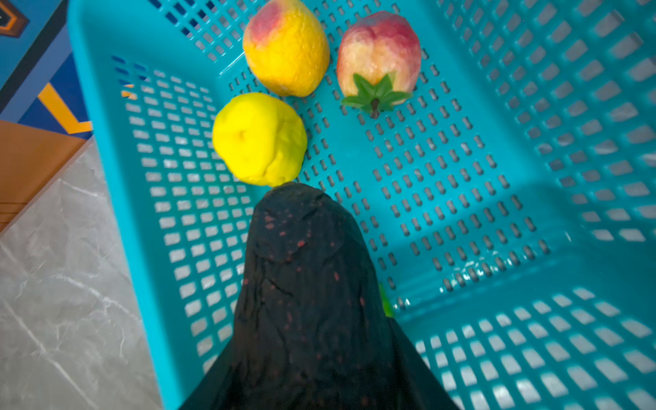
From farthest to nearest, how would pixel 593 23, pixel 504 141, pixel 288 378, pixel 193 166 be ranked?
pixel 193 166 → pixel 504 141 → pixel 593 23 → pixel 288 378

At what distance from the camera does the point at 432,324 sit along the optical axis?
16.3 cm

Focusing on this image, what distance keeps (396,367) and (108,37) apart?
0.264m

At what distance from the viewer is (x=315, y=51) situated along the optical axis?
170mm

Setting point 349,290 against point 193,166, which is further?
point 193,166

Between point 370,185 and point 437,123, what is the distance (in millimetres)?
66

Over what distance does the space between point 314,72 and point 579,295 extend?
0.212 metres

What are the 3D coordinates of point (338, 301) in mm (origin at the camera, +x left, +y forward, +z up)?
(-5, 66, -27)

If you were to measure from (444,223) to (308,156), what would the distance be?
123 mm

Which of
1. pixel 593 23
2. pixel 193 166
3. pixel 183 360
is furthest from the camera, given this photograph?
pixel 193 166

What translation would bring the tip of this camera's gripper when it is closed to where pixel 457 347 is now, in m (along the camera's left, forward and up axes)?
(-0.085, 0.046, -0.035)

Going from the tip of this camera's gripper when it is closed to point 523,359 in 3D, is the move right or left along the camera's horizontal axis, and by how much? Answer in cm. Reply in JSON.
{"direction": "right", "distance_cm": 10.3}

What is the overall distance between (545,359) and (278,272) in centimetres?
13.8

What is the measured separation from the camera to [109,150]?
143 millimetres

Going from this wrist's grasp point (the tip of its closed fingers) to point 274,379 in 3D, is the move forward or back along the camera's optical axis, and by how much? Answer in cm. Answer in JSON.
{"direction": "back", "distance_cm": 3.3}

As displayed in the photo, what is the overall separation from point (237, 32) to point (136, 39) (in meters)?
0.083

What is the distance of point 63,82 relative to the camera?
28.7cm

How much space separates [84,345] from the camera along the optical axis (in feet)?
1.041

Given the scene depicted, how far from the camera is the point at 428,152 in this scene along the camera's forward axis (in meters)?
0.175

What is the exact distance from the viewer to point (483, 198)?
0.530 ft

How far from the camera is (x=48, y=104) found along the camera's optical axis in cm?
30.1

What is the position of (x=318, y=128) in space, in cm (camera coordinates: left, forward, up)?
(0.2, 20.9, 5.9)

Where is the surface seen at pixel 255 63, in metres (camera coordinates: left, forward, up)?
(0.048, 0.171, 0.094)

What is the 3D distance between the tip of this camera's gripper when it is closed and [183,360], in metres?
0.083

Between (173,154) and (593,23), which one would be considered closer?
(593,23)

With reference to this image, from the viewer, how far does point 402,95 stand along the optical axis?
0.154m
